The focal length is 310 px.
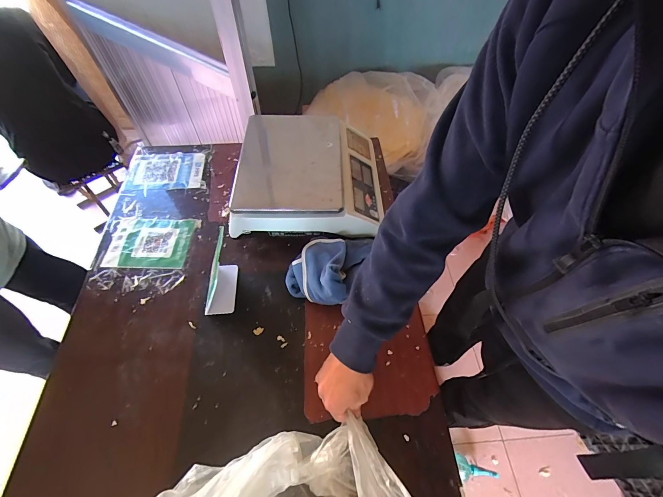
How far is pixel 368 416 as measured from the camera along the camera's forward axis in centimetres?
52.7

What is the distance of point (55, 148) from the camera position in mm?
1287

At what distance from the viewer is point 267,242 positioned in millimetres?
711

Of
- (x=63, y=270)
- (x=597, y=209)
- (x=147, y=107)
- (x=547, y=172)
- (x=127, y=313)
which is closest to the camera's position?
(x=597, y=209)

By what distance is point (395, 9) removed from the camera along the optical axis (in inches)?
44.82

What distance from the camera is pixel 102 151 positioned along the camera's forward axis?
1.42 metres

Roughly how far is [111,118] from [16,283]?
3.849 feet

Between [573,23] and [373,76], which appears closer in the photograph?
[573,23]

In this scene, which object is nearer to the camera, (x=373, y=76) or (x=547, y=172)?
(x=547, y=172)

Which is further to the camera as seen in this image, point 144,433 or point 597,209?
point 144,433

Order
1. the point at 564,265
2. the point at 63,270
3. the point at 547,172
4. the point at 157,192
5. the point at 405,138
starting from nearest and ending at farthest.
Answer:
the point at 564,265 < the point at 547,172 < the point at 157,192 < the point at 63,270 < the point at 405,138

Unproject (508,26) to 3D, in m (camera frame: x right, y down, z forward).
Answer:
(0.131, -0.165, 0.231)

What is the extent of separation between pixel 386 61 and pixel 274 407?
54.19 inches

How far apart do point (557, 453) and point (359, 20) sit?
1.75 metres

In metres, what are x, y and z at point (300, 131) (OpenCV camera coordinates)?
(-0.072, -0.276, 0.734)

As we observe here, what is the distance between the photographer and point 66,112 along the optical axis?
124.6 centimetres

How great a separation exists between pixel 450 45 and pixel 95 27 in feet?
4.35

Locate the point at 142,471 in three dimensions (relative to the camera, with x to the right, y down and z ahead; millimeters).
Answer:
(-299, 352, 490)

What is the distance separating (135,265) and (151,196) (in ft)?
0.65

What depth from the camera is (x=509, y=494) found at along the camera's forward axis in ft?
3.53

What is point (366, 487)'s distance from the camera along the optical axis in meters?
0.41

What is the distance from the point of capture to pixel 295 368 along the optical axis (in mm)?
571

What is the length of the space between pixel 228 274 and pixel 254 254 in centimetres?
7.3
